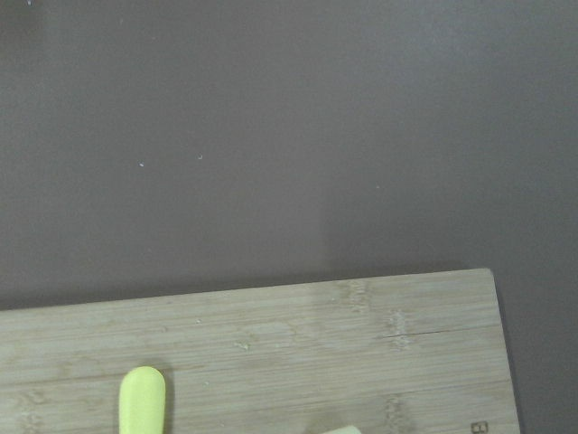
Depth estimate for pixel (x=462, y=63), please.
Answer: Somewhere near 29.5 centimetres.
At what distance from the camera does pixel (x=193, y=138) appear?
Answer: 26.6 centimetres.
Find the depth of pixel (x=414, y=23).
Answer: 29.7 centimetres.
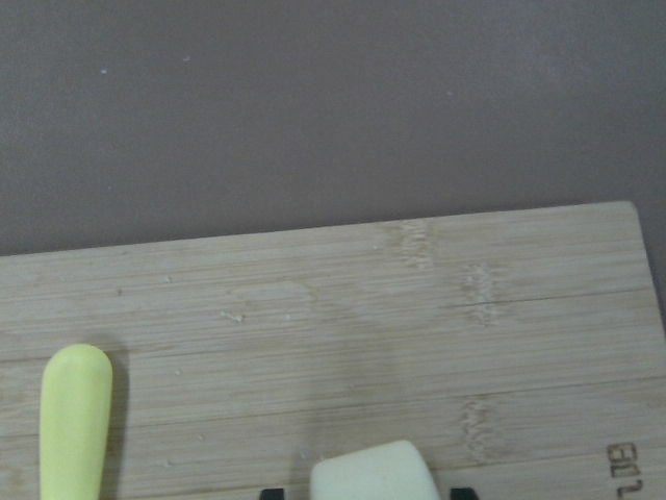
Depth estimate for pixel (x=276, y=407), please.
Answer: Somewhere near 16.4 centimetres.
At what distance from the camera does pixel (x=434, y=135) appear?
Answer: 20.2 centimetres.
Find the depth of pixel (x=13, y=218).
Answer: 19.5 centimetres.
